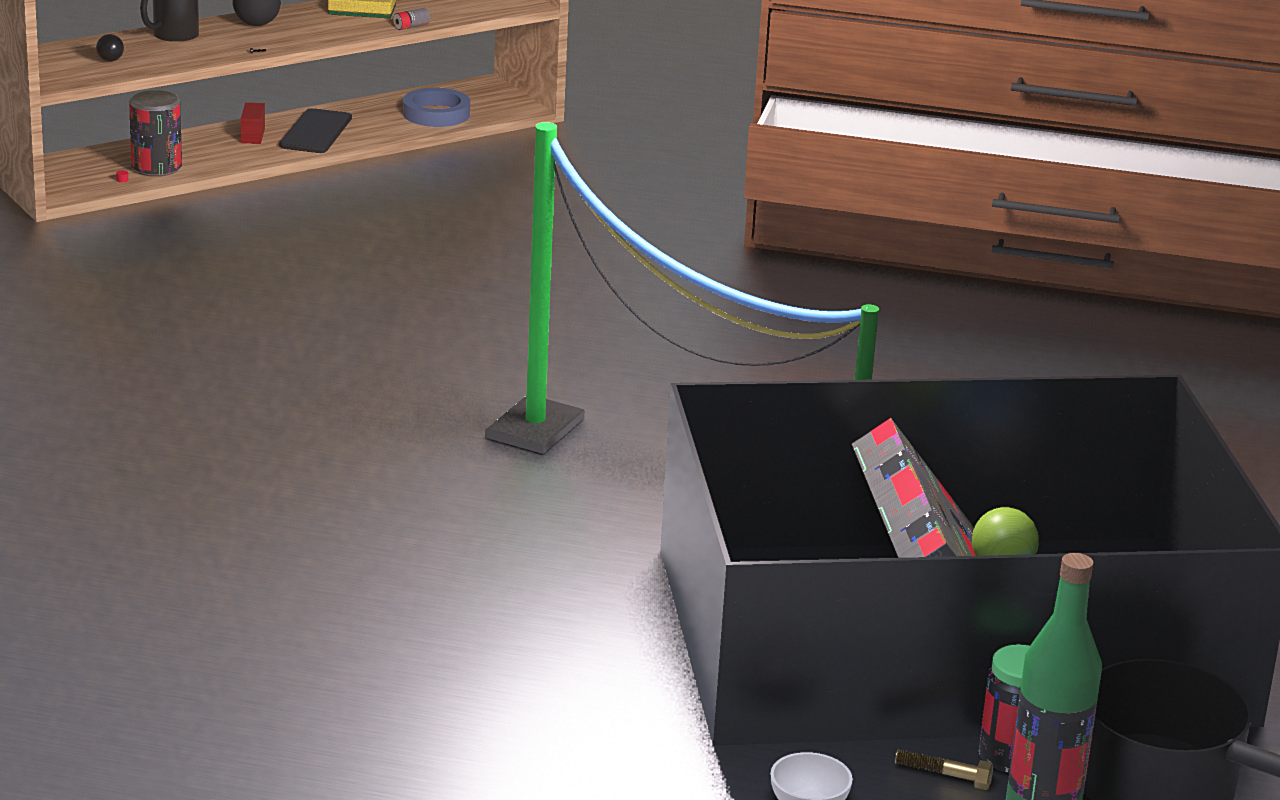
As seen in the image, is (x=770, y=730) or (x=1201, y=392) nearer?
(x=770, y=730)

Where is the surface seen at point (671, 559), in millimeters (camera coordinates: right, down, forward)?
(36, 182, 3198)

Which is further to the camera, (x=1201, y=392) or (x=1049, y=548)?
(x=1201, y=392)

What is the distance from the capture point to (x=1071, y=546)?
3332 mm

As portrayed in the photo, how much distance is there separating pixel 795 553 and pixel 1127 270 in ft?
2.947

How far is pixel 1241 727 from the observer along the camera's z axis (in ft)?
9.480

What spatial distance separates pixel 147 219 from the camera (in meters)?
4.039

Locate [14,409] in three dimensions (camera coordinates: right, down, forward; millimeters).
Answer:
(-782, 12, 3511)

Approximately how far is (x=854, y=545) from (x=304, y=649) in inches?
26.57

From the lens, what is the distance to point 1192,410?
3.210m

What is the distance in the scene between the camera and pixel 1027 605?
2903mm

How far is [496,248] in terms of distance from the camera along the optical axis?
157.88 inches

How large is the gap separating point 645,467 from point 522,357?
32.9cm

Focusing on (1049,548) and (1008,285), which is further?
(1008,285)

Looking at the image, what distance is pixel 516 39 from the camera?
449.3cm

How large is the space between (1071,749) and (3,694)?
3.643 feet

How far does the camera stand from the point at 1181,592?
2920 mm
